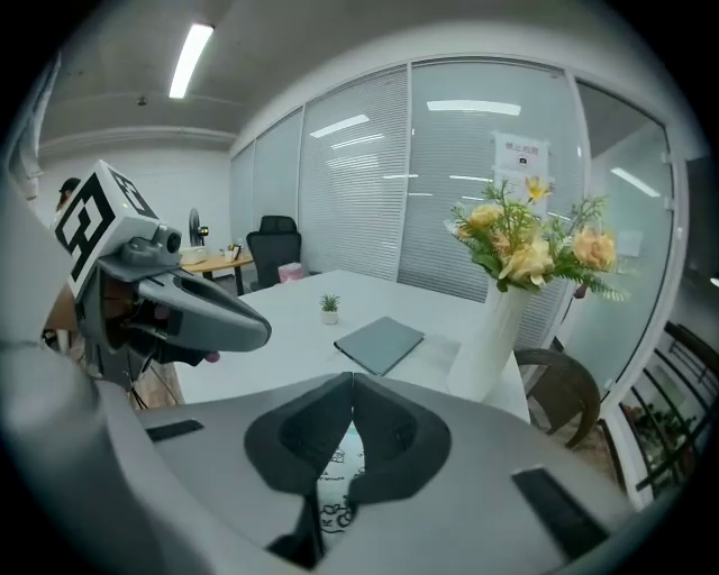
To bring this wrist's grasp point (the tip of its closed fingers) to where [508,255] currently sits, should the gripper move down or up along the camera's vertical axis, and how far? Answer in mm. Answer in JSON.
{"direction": "up", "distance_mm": 93}

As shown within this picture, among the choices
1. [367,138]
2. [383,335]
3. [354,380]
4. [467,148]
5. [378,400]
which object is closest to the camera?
[378,400]

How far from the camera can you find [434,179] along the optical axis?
89.4cm

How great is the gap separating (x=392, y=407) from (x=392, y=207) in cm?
120.8

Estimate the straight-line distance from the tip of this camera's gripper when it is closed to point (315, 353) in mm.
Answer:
311

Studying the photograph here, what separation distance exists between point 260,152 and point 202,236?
1496 millimetres

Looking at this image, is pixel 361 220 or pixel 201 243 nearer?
pixel 361 220

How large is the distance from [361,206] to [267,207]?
133.4 cm

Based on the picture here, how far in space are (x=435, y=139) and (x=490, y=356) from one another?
1218 mm

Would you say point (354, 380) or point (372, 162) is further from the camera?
point (372, 162)

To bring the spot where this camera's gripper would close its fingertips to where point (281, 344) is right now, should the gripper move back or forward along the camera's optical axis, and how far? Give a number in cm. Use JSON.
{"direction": "forward", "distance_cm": 29.9}

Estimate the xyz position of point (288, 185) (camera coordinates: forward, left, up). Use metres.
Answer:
(1.579, 0.692, 1.065)

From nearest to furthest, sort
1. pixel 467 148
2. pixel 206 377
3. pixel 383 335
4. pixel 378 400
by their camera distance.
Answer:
pixel 378 400, pixel 206 377, pixel 383 335, pixel 467 148

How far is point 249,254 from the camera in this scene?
154.8 centimetres

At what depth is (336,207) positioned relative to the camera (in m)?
1.328

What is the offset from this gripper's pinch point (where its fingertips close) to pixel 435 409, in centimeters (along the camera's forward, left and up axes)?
(-5.1, -4.0, 0.4)

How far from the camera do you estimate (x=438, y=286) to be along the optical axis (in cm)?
106.4

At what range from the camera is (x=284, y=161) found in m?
1.525

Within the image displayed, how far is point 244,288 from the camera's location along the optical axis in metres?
1.933

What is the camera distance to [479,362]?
241 mm

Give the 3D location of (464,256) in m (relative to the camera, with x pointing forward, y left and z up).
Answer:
(0.926, -0.677, 0.184)

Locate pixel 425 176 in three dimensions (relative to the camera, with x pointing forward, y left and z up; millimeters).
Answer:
(917, -449, 692)

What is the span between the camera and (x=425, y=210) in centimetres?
98.4

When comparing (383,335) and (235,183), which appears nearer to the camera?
(383,335)

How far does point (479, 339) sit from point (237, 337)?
333mm

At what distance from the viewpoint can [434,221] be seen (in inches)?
38.35

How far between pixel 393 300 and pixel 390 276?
1.755 feet
